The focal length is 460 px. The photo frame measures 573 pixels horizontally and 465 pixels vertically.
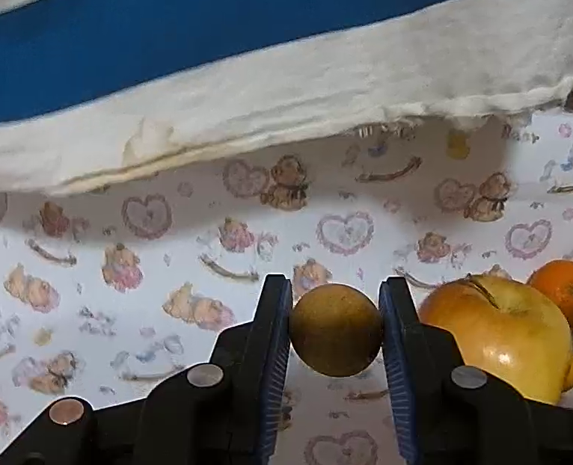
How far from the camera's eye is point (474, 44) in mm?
151

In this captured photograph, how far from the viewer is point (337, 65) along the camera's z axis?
0.19 metres

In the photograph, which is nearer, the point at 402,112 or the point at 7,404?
the point at 402,112

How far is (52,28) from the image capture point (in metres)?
0.20

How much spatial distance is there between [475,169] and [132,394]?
0.25 metres

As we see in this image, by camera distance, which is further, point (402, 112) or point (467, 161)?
point (467, 161)

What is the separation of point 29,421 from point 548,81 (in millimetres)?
305

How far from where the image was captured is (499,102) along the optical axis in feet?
0.50

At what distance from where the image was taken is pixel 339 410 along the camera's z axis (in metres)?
0.24

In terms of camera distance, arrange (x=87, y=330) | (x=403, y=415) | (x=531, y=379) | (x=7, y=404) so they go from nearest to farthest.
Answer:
(x=403, y=415)
(x=531, y=379)
(x=7, y=404)
(x=87, y=330)

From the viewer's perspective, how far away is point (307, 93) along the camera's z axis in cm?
20.0

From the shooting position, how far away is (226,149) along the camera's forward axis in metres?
0.21

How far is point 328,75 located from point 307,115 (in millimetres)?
20

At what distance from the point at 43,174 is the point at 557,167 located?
0.31m

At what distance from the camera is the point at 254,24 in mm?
190

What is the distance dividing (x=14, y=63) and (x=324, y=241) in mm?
217

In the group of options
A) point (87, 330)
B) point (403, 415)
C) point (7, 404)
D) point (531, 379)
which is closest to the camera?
point (403, 415)

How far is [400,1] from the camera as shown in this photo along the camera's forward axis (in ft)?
0.56

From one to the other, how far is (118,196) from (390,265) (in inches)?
7.41

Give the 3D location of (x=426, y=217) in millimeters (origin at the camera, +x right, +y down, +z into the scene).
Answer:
(90, -9, 287)

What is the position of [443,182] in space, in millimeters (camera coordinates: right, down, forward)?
(97, -30, 273)

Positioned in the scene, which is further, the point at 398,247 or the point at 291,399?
the point at 398,247

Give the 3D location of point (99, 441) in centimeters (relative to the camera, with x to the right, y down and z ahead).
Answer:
(-3.4, 3.8, 7.2)
